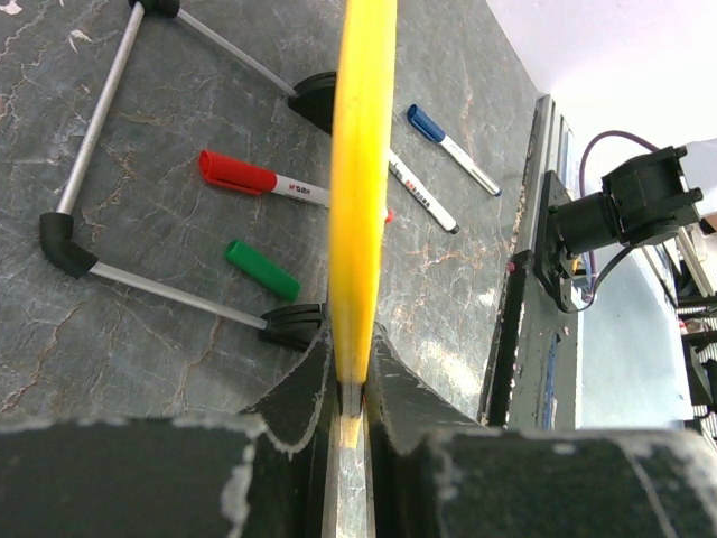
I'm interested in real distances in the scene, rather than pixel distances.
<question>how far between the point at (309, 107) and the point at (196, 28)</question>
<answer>7.5 cm.</answer>
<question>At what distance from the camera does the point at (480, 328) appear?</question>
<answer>39.6 cm.</answer>
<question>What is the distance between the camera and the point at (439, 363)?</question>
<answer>33.9 cm.</answer>
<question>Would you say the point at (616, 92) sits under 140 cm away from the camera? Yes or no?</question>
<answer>Yes.</answer>
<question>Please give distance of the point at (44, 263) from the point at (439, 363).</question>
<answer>24.6 cm.</answer>
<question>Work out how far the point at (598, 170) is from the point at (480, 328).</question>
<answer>60.0 cm.</answer>
